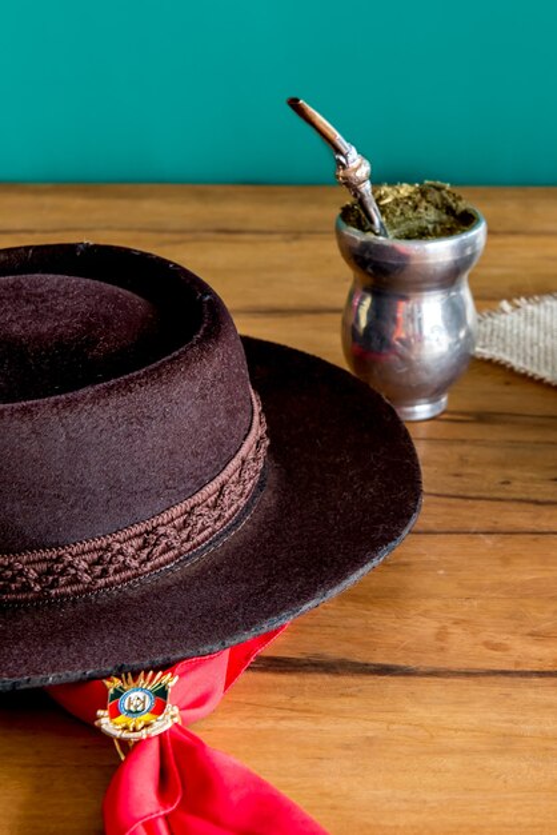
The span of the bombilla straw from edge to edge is 1.6 cm.
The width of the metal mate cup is 7.9 cm.
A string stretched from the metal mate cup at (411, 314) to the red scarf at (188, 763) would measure 34.8 cm.
